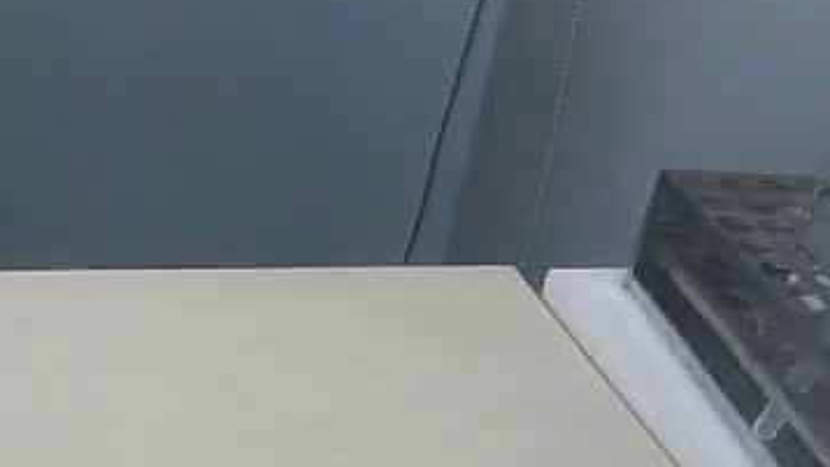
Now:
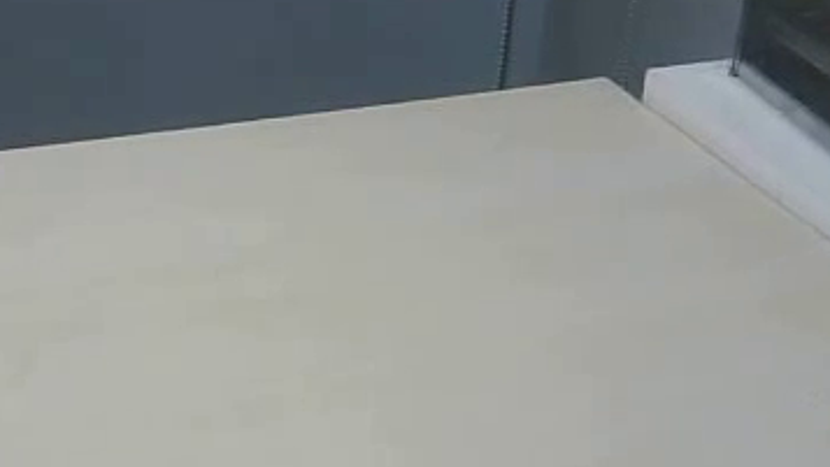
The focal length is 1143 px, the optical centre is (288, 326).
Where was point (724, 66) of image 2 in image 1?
[617, 276]
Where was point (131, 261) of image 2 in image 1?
[46, 423]
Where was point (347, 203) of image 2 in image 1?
[259, 380]
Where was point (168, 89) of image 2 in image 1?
[100, 189]
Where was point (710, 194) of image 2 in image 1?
[589, 415]
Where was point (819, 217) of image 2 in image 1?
[682, 456]
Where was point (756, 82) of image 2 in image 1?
[644, 300]
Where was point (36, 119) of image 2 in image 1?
out of view
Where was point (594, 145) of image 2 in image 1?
[492, 343]
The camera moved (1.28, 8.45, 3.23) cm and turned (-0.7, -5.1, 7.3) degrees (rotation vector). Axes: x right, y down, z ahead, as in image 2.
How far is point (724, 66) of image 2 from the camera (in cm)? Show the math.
In image 1: (617, 276)
Lens distortion: small
Corrected for the turn = (617, 276) rotated by (0.7, 5.1, -7.3) degrees = (720, 211)
Disparity in y = 211 - 66 = 145 px
Pixels from centre = 211 - 326 = -115 px
Depth = (focal length * move down - pixels from centre * move ahead) / disparity = (1143 * 8.45 - (-115) * 3.23) / 145 = (9658.35 - (-371.45)) / 145 = 10029.8 / 145 = 69.2 cm
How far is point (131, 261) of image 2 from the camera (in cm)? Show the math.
In image 1: (46, 423)
Lens distortion: small
Corrected for the turn = (46, 423) rotated by (0.7, 5.1, -7.3) degrees = (164, 431)
Disparity in y = 431 - 261 = 170 px
Pixels from centre = 431 - 326 = 105 px
Depth = (focal length * move down - pixels from centre * move ahead) / disparity = (1143 * 8.45 - 105 * 3.23) / 170 = (9658.35 - 339.15) / 170 = 9319.2 / 170 = 54.8 cm
